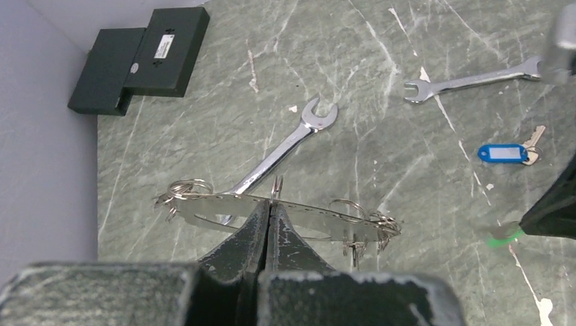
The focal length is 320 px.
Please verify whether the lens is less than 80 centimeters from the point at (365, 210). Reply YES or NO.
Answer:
YES
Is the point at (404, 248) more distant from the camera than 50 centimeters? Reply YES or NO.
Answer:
NO
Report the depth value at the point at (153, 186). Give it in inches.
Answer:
Somewhere near 18.3 inches.
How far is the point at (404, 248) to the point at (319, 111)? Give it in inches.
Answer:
The distance is about 8.1 inches.
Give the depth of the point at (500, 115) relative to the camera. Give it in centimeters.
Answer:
I'd say 38.3 centimeters.
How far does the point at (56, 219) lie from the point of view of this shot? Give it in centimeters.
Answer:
Around 43.5 centimeters.
